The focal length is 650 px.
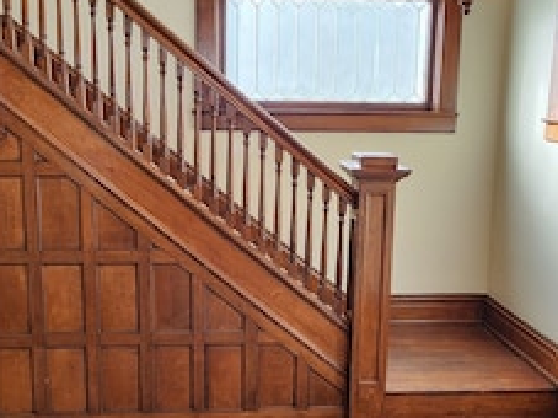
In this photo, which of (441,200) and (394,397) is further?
(441,200)

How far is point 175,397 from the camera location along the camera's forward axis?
2987mm

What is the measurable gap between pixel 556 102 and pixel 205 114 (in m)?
1.77

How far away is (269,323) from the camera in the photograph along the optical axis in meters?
2.95

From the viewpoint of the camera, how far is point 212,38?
11.7 feet

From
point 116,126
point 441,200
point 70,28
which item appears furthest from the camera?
point 441,200

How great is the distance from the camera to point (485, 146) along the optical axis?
13.0 ft

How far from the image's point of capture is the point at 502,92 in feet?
12.7

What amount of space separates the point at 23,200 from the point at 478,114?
2.59 m

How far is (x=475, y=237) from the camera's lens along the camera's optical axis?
13.3 feet

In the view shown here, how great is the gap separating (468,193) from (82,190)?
233 cm

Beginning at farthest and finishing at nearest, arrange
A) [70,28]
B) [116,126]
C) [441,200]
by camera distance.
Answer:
1. [441,200]
2. [70,28]
3. [116,126]

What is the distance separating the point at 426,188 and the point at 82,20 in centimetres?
215

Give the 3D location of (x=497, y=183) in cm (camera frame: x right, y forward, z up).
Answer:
(127, 397, 15)

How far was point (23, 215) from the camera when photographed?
2.73 meters

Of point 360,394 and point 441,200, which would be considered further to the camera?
point 441,200

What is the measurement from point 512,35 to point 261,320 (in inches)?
86.2

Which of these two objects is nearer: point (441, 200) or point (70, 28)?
point (70, 28)

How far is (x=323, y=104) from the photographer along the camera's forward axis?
380cm

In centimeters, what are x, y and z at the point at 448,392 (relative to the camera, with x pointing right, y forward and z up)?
(79, 314, -87)

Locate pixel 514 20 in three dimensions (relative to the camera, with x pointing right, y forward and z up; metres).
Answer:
(1.30, 3.78, 1.04)

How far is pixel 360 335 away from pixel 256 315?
0.47m

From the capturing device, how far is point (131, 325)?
289 cm
